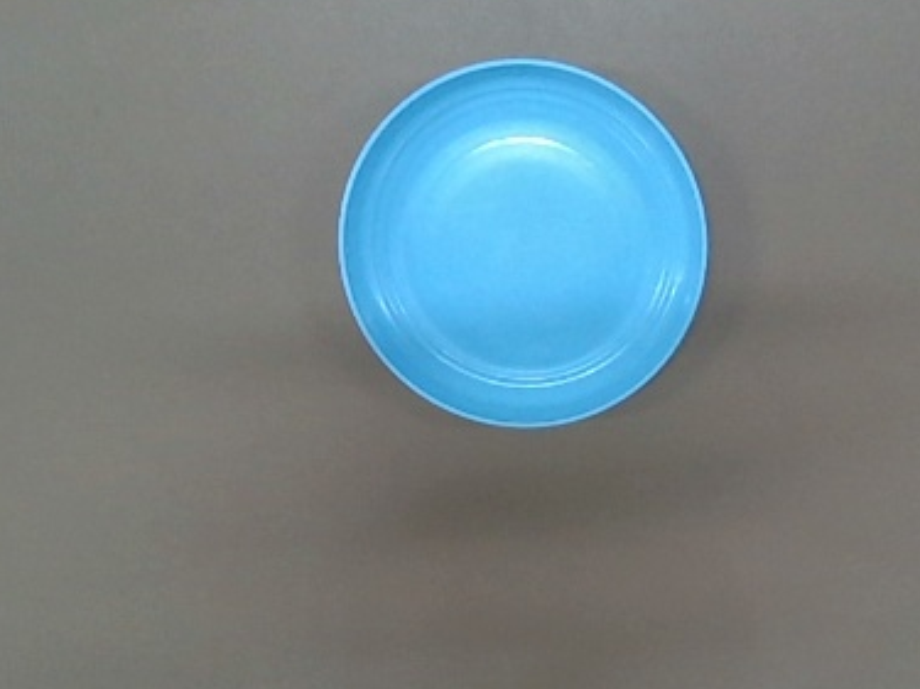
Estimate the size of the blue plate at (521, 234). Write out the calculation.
Real size ~ 19.6 cm
Edges: (339, 243), (705, 243)
Size in pixels = 705 - 339 = 366 px
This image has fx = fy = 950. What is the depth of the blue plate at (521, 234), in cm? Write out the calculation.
Distance = focal length * real size / size in pixels = 950 * 19.6 / 366 = 50.9 cm
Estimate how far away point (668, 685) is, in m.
0.620
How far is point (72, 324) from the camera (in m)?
0.544
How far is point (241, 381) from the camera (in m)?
0.555
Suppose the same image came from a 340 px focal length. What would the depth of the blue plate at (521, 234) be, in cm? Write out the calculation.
Distance = focal length * real size / size in pixels = 340 * 19.6 / 366 = 18.2 cm
